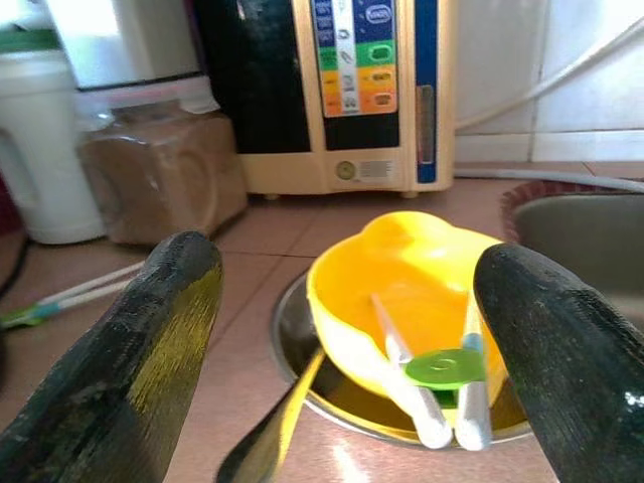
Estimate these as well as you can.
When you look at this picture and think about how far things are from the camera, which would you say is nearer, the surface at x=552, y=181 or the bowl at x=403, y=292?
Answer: bowl at x=403, y=292
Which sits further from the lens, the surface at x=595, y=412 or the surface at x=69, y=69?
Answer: surface at x=69, y=69
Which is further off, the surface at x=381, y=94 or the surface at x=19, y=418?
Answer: surface at x=381, y=94
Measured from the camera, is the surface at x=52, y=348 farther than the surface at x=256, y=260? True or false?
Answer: False.
